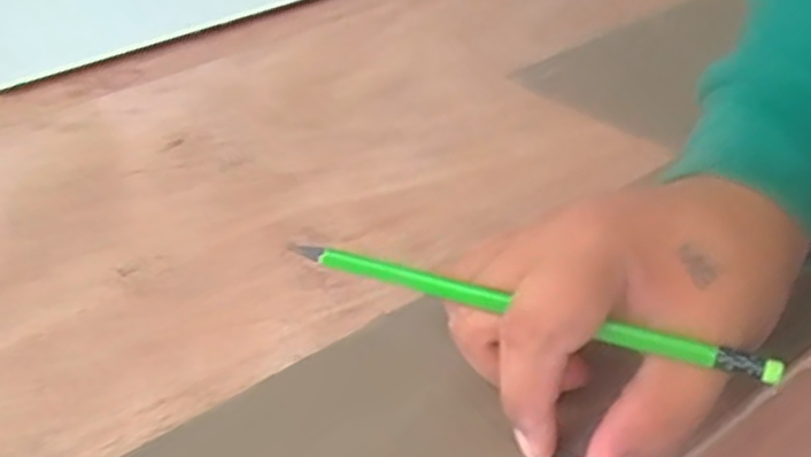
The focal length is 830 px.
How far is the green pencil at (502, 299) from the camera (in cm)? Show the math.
Edge pixels: (290, 249), (783, 374)
Actual size across the line of sight ≈ 17.2 cm
Apparent size = √((783 - 290)² + (374 - 249)²) = 509 px
Depth = focal length · actual size / apparent size = 830 · 17.2 / 509 = 28.0 cm
